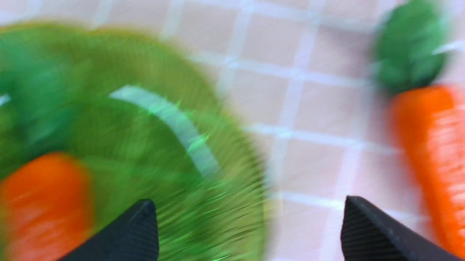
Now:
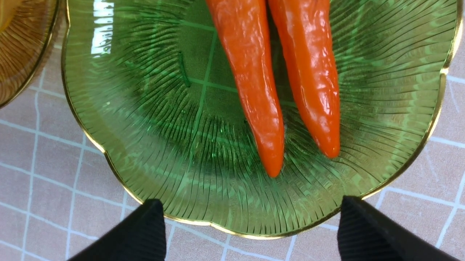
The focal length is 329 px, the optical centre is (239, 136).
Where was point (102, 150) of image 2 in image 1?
out of view
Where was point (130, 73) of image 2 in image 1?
out of view
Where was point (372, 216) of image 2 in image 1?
on the gripper
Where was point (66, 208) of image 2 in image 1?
out of view
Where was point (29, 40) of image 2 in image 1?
out of view
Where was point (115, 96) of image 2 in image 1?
out of view
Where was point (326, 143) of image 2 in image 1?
out of view
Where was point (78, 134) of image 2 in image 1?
out of view
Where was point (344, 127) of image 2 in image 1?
out of view
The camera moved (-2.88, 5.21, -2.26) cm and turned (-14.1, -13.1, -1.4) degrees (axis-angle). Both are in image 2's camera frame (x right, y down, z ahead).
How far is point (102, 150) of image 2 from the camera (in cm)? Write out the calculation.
Match in image 1: out of view, so can't triangulate
Estimated depth ≈ 23.6 cm
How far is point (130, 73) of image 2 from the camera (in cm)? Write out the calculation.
Match in image 1: out of view, so can't triangulate
Estimated depth ≈ 24.9 cm
